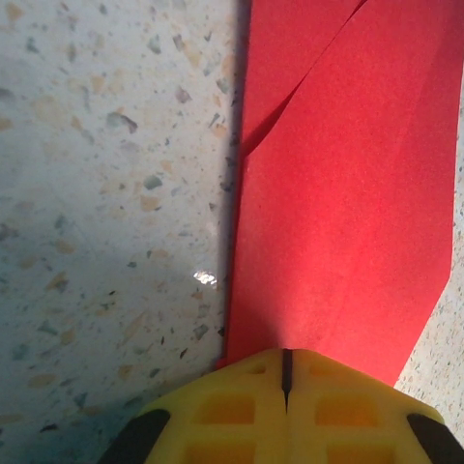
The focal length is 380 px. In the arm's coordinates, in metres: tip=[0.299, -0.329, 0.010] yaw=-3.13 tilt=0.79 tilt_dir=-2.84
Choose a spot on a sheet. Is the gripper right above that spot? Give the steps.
Sheet: pixel (350, 193)
Where the gripper would land: (279, 364)
Error right in the picture ≈ 0.024 m
Error up in the picture ≈ 0.041 m
Picture right, in the arm's axes = (cos(yaw), sin(yaw)) = (cos(-3.13), sin(-3.13)) = (-1.000, -0.012)
Picture up, in the arm's axes = (-sin(yaw), cos(yaw)) = (0.012, -1.000)
Move = error right × picture right + error up × picture up = 0.024 × (-1.000, -0.012) + 0.041 × (0.012, -1.000) = (-0.024, -0.041) m
New position = tip + move = (0.299, -0.329) + (-0.024, -0.041) = (0.275, -0.370) m
Length of the move = √((-0.024)² + (-0.041)²) = 0.048 m
Lined up (within 0.02 m)? 0.048 ≥ 0.02, so no
